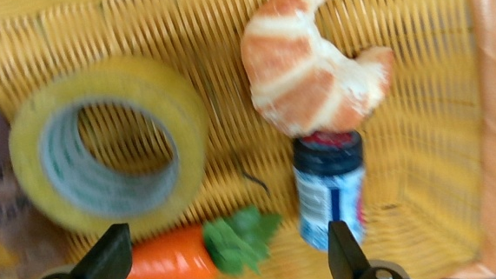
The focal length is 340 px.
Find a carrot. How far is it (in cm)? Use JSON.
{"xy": [188, 255], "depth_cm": 24.7}
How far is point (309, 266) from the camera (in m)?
0.26
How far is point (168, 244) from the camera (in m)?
0.25
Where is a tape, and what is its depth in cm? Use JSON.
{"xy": [83, 195], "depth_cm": 21.9}
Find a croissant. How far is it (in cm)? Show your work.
Location: (309, 89)
Opposite edges: (254, 14), (364, 118)
Span in pixels = sqrt((364 - 254)**2 + (118 - 14)**2) = 151 px
Physical span ~ 9.1 cm
Depth = focal length * physical span / span in pixels = 340 * 9.1 / 151 = 20.5 cm
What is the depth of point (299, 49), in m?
0.19
